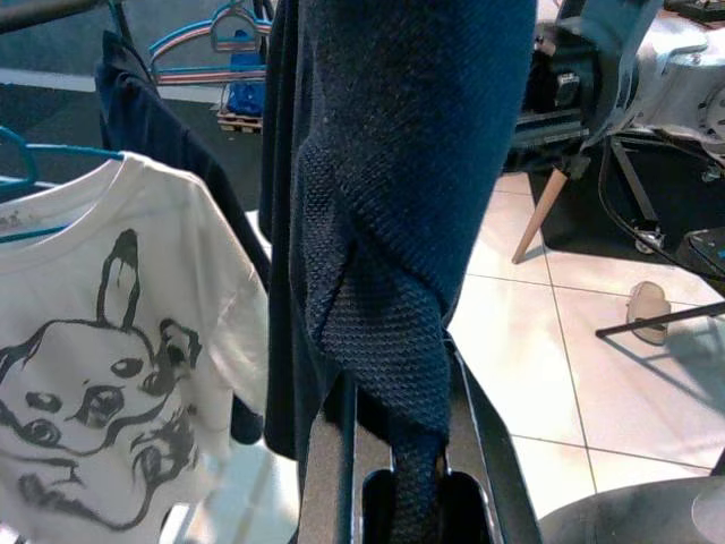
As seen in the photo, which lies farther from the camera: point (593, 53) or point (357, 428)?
Point (593, 53).
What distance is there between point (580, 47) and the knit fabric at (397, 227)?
19.3 centimetres.
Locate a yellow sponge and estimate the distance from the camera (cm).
The camera can't see the yellow sponge from here.
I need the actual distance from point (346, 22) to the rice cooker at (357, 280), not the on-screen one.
There isn't a rice cooker in this view.
